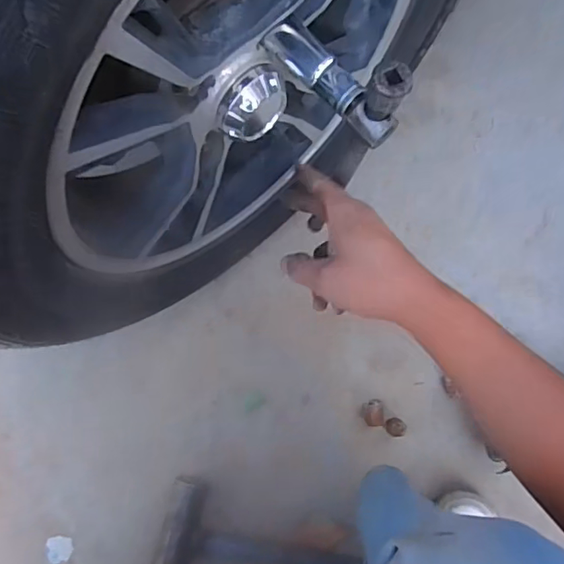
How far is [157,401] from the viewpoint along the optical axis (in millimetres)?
622

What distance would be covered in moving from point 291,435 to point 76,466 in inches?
9.95

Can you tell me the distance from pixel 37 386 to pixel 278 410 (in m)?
0.28

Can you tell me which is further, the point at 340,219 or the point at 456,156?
the point at 456,156

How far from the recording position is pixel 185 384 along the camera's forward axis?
2.049 feet

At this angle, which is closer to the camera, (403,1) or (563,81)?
(403,1)

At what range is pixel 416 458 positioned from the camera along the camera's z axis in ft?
1.95

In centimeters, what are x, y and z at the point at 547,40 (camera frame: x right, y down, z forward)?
(33.0, -29.8, 65.1)

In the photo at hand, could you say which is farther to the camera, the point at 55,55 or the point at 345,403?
the point at 345,403

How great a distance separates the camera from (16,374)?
0.61 metres

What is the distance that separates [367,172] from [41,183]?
0.46 m

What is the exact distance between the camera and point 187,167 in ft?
1.29

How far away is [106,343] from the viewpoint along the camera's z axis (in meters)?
0.63

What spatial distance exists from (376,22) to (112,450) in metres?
0.52

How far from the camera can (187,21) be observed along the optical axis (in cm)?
31.4

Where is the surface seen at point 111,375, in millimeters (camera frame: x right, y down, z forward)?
(-203, 112, 622)

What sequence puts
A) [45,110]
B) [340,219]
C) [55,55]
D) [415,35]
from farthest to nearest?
[415,35]
[340,219]
[45,110]
[55,55]

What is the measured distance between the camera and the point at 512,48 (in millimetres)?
658

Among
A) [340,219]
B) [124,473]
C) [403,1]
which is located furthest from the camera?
[124,473]

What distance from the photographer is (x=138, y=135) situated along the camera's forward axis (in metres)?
0.31

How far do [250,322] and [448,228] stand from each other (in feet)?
0.89

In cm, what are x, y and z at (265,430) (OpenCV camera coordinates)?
(-1.9, 17.6, 60.8)

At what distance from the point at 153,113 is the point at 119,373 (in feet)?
1.28
